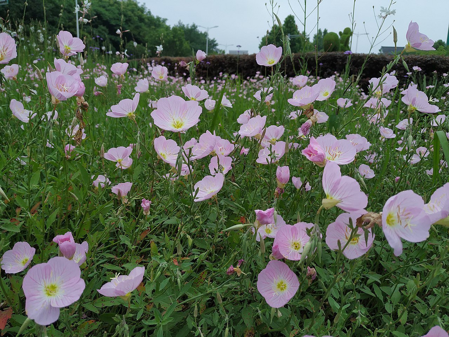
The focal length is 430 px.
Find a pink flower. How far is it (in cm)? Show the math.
Position in the image: (51, 289)
Edge pixels: (29, 317), (73, 261)
Span in pixels = sqrt((73 - 29)**2 + (317 - 261)**2) = 71 px
Real span ~ 5.5 cm
Distance from the camera = focal length * real span / span in pixels = 430 * 5.5 / 71 = 33.3 cm
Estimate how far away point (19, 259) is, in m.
0.38
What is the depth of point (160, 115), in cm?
38.3
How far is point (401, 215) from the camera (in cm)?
33.2
